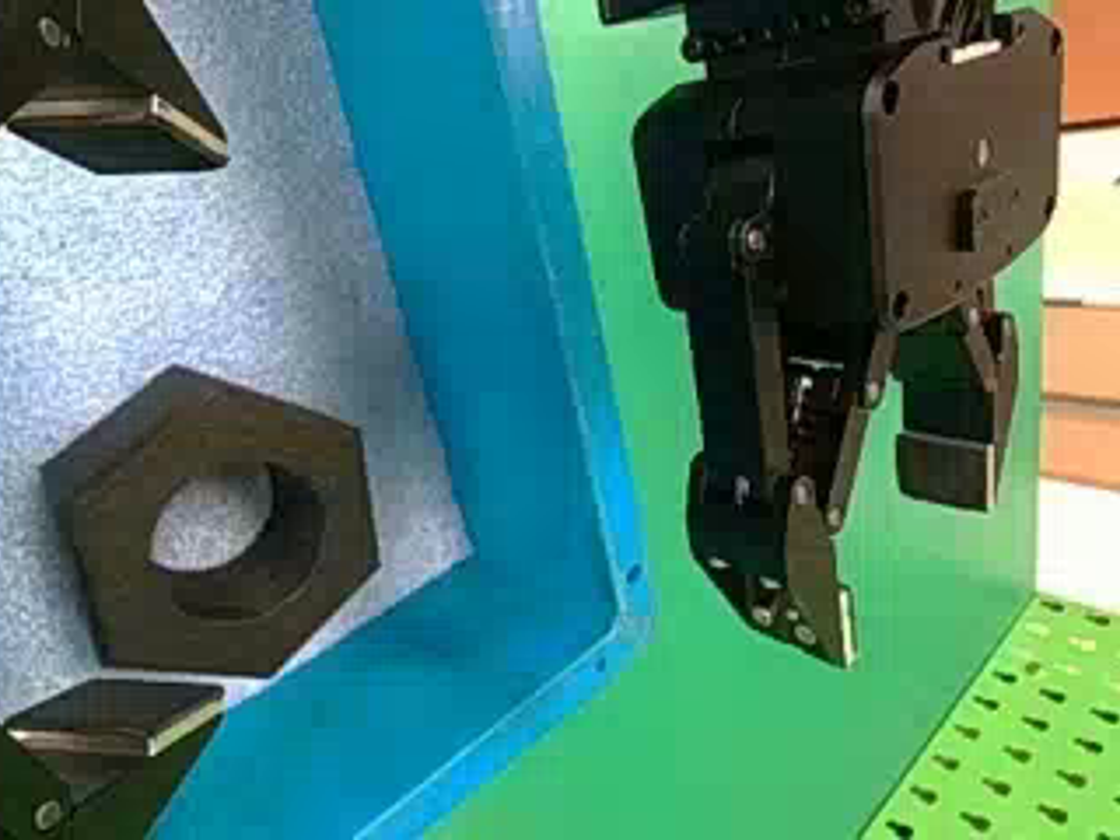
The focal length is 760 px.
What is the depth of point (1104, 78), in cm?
214.9
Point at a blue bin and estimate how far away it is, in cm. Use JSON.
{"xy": [358, 750], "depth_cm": 25.7}
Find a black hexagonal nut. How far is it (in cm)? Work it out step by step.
Position in the image: (225, 621)
Opposite edges: (172, 369), (273, 671)
Size in the image = sqrt((273 - 172)^2 + (671 - 369)^2) = 318 px
True size ≈ 10.2 cm
Depth = focal length * true size / size in the image = 760 * 10.2 / 318 = 24.4 cm
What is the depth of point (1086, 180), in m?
2.20
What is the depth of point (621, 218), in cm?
39.8
